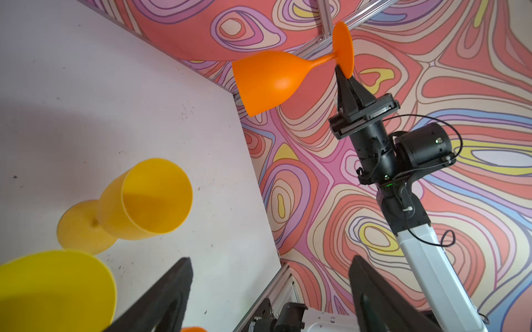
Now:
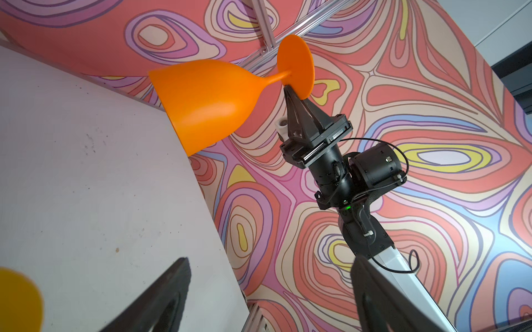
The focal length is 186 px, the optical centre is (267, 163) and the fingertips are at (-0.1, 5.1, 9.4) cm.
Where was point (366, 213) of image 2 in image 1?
[408, 191]
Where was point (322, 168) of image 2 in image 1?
[363, 142]
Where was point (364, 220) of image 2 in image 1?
[405, 197]
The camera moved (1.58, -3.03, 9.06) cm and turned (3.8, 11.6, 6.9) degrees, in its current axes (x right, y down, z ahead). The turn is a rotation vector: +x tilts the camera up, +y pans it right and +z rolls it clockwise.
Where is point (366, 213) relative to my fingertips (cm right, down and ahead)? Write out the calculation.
Same point in image 1: (408, 191)
Lens distortion: small
Corrected for the turn = (408, 191) rotated by (-3.8, -11.6, -6.9) degrees = (360, 186)
Disparity in y = 186 - 213 = -27 px
Pixels from centre = 186 - 163 = 23 px
Depth = (focal length · move down - pixels from centre · move ahead) / disparity = (186 · (-3.03) - 23 · 9.06) / (-27) = (-563.58 - 208.38) / (-27) = -771.96 / (-27) = 28.6 cm
Right of the camera ≈ 15.2 cm
Down from the camera ≈ 7.2 cm
Offset = (right, down, depth) - fingertips = (15.2, 7.2, 28.6) - (-0.1, 5.1, 9.4) = (15.3, 2.1, 19.2) cm
Between the fingers? no
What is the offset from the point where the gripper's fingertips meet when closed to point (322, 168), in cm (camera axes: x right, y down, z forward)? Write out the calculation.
Same point in image 1: (363, 142)
Lens distortion: small, but non-square pixels can throw off triangulation
Depth ≈ 28.9 cm
Right of the camera ≈ 8.4 cm
Down from the camera ≈ 0.7 cm
Offset = (right, down, depth) - fingertips = (8.4, 0.7, 28.9) - (-0.1, 5.1, 9.4) = (8.5, -4.4, 19.5) cm
Between the fingers? no
